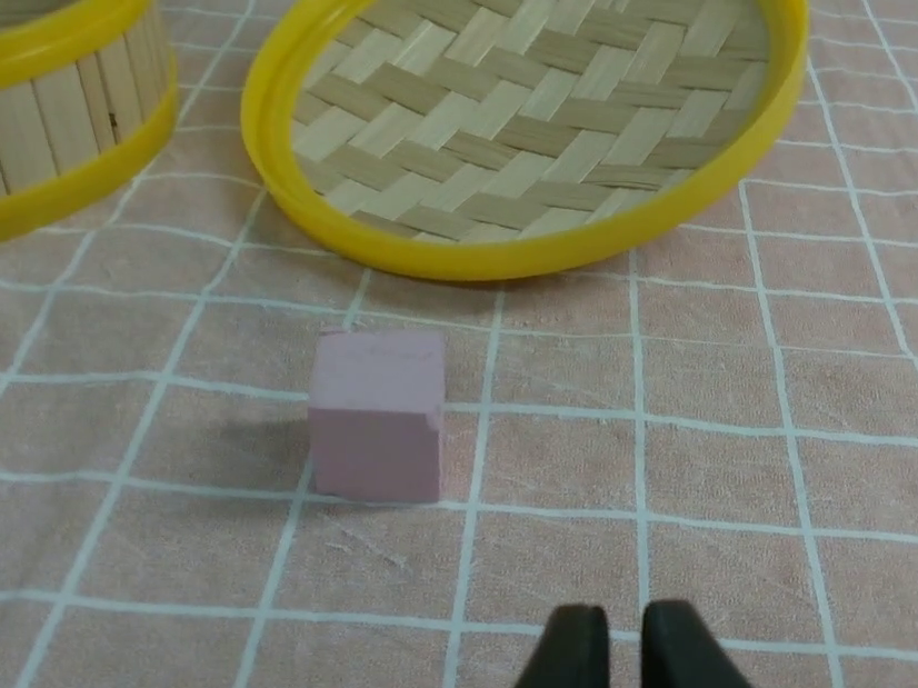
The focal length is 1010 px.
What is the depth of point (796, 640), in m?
0.259
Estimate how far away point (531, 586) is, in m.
0.265
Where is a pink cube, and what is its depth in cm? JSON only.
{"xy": [379, 370], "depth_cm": 27.1}
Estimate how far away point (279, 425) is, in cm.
30.1
